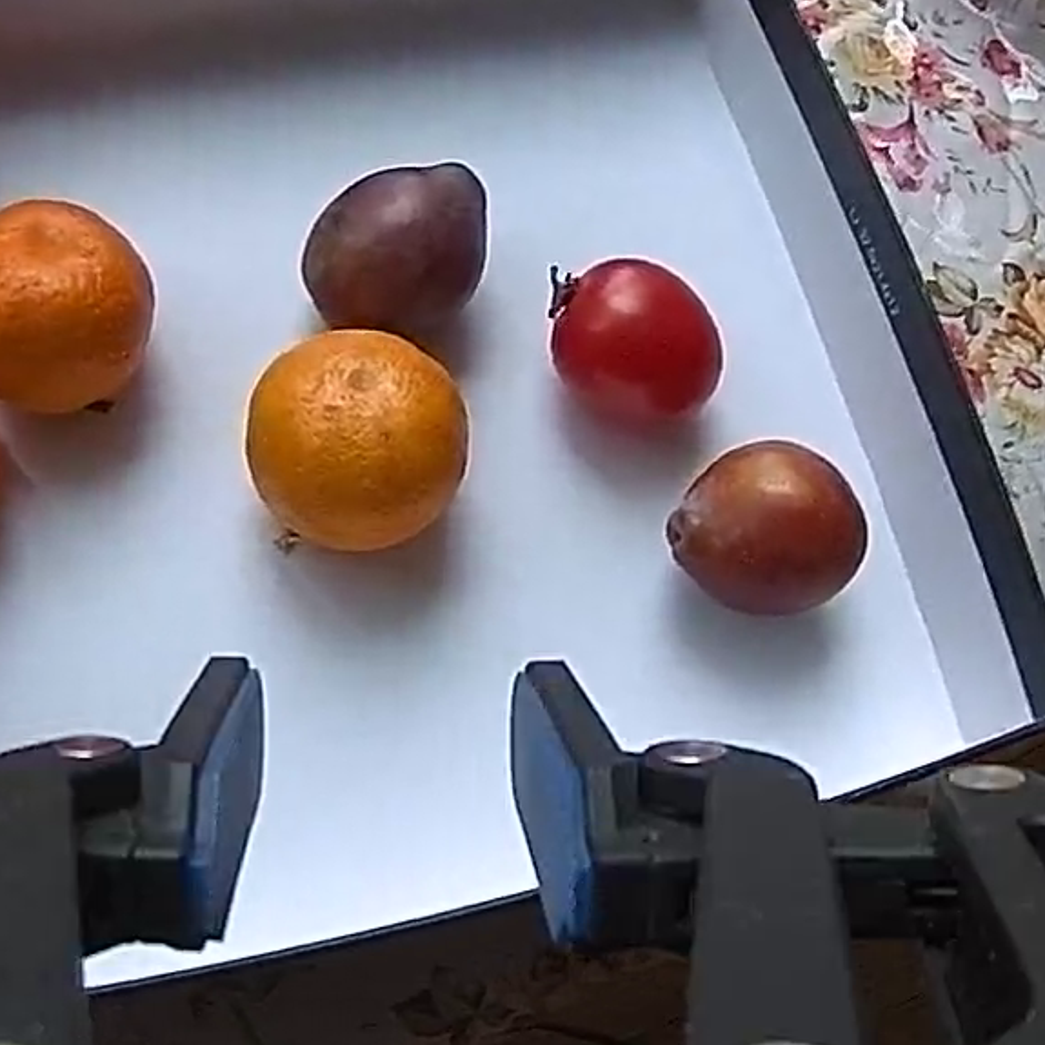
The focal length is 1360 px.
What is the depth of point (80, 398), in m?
0.270
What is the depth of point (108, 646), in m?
0.265
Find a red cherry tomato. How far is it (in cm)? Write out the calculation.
Location: (635, 344)
Edges: (551, 339), (718, 339)
Size in the image = 718 - 551 = 167 px
Actual size: about 3.6 cm
Distance = focal length * actual size / size in the image = 1360 * 3.6 / 167 = 29.3 cm
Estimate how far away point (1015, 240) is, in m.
0.343
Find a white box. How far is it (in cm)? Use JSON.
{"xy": [606, 49], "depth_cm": 34.4}
